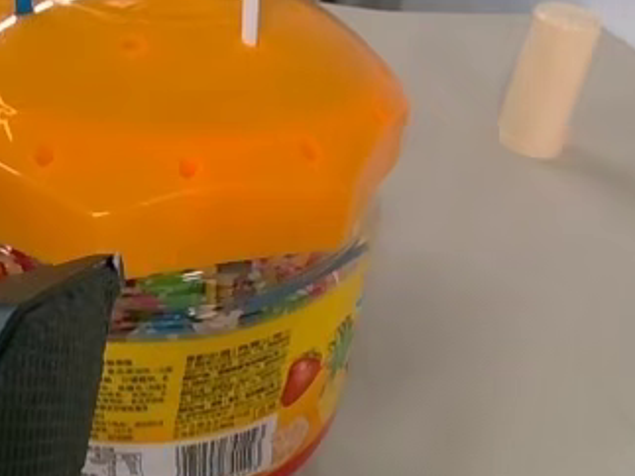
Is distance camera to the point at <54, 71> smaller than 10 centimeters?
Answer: No.
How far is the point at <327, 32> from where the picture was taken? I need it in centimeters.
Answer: The point at <327, 32> appears at a camera distance of 21.6 centimeters.
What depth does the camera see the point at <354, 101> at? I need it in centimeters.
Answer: The estimated depth of the point at <354, 101> from the camera is 19.7 centimeters.
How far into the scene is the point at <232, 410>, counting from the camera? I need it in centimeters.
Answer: Relative to the camera, the point at <232, 410> sits at a depth of 19.8 centimeters.
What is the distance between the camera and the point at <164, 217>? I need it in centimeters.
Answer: From where the picture was taken, the point at <164, 217> is about 16.3 centimeters away.
